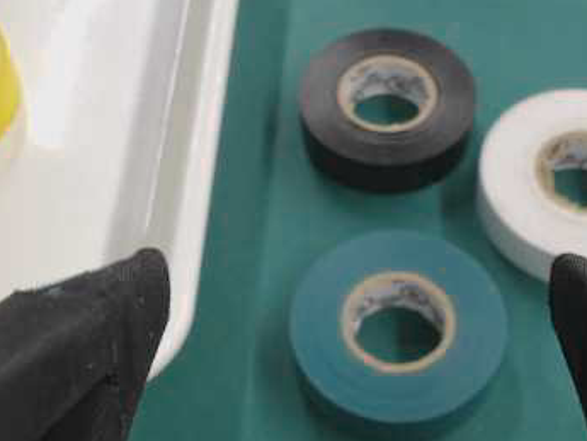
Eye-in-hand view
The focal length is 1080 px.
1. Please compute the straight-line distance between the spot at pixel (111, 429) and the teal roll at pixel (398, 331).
23.1 centimetres
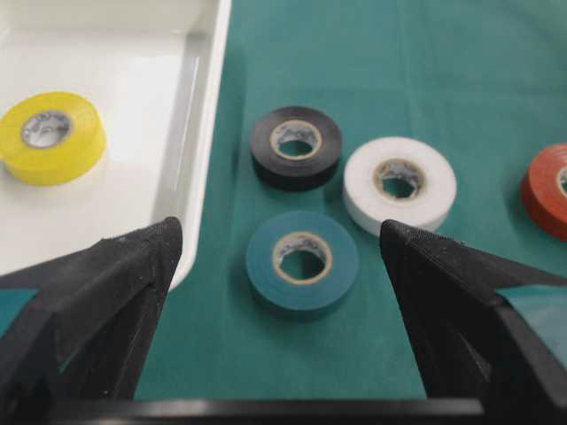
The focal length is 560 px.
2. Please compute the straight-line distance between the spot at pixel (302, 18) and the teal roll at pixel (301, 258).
24.8 centimetres
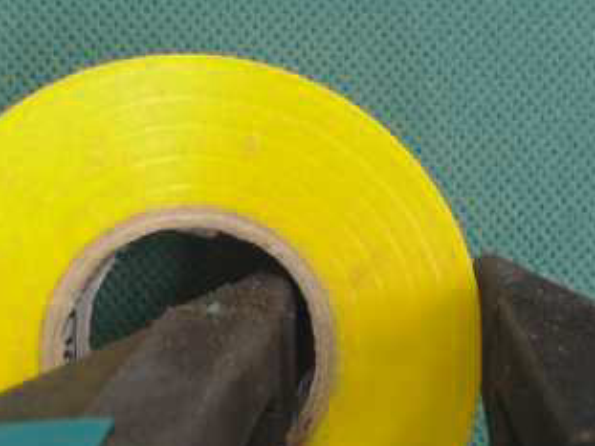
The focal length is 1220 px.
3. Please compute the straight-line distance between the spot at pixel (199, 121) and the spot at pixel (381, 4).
4.1 centimetres
